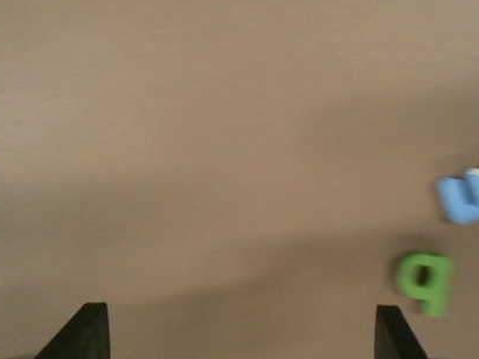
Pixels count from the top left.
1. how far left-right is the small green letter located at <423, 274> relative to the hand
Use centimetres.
right: 8.9 cm
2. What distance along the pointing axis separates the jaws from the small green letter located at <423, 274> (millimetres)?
69 mm
